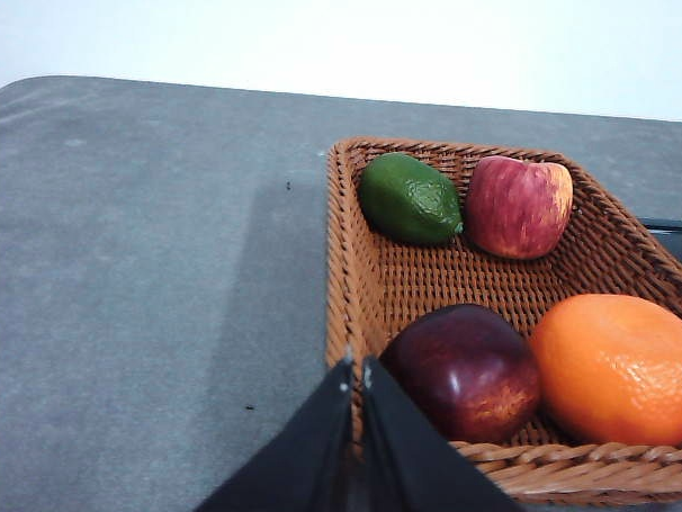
### Let me know the depth of the red apple at (519, 206). Don't guess: give null if it isn't shown.
0.327 metres.

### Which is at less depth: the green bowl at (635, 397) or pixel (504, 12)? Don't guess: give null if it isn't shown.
null

### Locate a brown wicker basket and estimate the distance from the camera (m). Don't guess: give null if it isn't shown.
(359, 274), 0.258 metres

### If you measured straight from pixel (451, 302) to the green lime-like fruit at (412, 198) with a ruler, what would you get? Don't guess: give null if it isn't shown.
0.075 metres.

### Any dark red fruit in view?
Yes.

